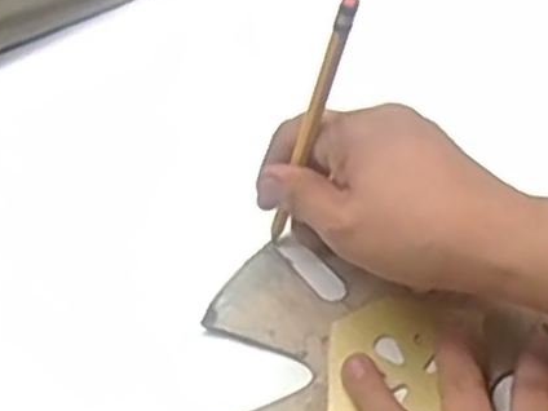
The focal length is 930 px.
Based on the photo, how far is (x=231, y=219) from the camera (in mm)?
522

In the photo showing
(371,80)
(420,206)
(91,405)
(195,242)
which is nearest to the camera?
(420,206)

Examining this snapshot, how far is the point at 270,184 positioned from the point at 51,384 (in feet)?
0.518

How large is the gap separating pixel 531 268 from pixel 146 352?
0.218 metres

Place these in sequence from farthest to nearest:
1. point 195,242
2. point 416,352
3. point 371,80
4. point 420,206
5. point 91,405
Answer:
1. point 371,80
2. point 195,242
3. point 91,405
4. point 416,352
5. point 420,206

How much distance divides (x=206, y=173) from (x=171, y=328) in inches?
3.76

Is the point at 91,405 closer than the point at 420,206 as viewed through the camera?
No

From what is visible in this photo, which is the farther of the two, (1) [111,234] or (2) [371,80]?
(2) [371,80]

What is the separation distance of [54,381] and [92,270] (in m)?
0.067

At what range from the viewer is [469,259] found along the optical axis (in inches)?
14.29

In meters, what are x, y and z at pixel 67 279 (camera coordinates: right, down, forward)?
(-0.112, 0.040, 0.514)

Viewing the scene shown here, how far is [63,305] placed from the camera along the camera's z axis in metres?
0.505

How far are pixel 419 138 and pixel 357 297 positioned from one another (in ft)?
0.302

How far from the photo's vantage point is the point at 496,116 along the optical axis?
0.592m

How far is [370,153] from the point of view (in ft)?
1.248

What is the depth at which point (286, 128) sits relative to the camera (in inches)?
16.48

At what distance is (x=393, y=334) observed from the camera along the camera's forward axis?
0.431 meters

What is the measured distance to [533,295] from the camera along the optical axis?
35.6cm

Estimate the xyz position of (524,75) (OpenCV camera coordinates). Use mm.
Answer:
(161, -83, 586)

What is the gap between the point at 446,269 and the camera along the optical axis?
368mm

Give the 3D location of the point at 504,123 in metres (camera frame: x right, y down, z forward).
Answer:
(0.149, -0.053, 0.591)

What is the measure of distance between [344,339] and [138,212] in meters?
0.160

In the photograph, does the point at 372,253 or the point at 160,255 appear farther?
the point at 160,255
